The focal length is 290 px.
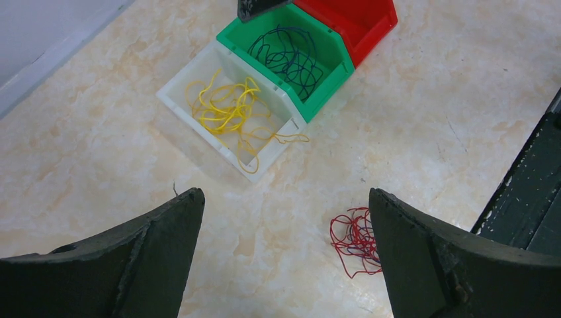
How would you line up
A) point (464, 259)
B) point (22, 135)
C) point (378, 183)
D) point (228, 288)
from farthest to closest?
point (22, 135)
point (378, 183)
point (228, 288)
point (464, 259)

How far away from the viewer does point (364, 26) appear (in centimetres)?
50.7

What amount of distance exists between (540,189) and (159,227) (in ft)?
1.750

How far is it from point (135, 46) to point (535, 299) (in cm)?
60.4

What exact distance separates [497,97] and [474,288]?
1.712ft

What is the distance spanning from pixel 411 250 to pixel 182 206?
0.300 feet

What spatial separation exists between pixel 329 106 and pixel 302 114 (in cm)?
7.2

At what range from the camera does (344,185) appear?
436 mm

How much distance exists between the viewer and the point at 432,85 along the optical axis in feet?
1.562

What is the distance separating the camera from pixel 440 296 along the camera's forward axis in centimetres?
8.1

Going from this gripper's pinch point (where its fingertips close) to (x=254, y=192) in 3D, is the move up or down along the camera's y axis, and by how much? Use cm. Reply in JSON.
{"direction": "down", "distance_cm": 3.1}

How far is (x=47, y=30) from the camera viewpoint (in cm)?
48.7

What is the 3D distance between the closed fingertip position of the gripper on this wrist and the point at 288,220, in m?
0.284

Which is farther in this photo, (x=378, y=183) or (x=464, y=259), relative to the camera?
(x=378, y=183)

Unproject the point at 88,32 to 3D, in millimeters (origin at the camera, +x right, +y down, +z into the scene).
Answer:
(-366, -236, 525)

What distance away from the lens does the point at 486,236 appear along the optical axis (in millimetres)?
408

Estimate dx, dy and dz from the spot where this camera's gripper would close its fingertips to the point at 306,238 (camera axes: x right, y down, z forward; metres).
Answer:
(0.031, 0.096, 0.267)

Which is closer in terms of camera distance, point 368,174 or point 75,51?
point 368,174

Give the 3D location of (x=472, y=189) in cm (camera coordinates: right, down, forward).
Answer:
(28.3, 4.5, 42.8)

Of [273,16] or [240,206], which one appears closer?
[240,206]

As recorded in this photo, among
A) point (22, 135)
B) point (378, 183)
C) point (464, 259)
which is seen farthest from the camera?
point (22, 135)

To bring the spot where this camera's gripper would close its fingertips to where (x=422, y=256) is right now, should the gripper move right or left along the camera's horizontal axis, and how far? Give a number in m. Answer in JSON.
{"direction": "right", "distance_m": 0.044}

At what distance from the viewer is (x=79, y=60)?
50.8 cm

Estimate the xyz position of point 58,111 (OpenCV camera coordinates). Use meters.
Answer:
(-0.386, -0.081, 0.482)

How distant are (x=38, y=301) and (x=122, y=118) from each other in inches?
19.13

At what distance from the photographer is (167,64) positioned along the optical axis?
0.501m

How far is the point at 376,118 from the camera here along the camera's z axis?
463mm
